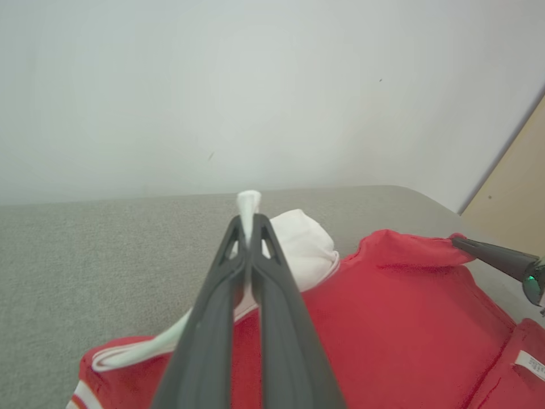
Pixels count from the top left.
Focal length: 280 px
- How far off is point 524,125 from whoever took this picture?
Options: 115.5 centimetres | 62.4 centimetres
- 115.5 centimetres
- What's the additional depth of point 440,50 compared with point 163,28?
Options: 57.8 centimetres | 31.7 centimetres
- 31.7 centimetres
- whats closer to the camera point 156,156 or point 135,31
Options: point 135,31 | point 156,156
- point 135,31
- Compute the depth of point 105,68 in camera coordinates.
Options: 37.5 centimetres | 58.3 centimetres
- 37.5 centimetres
- Let me know the depth of point 466,303.
Options: 98.1 centimetres | 34.2 centimetres | 20.2 centimetres | 57.9 centimetres
- 34.2 centimetres
- Give an estimate of the distance between point 135,31 and point 524,125.
Options: 219.0 centimetres | 335.4 centimetres | 143.0 centimetres
- 143.0 centimetres
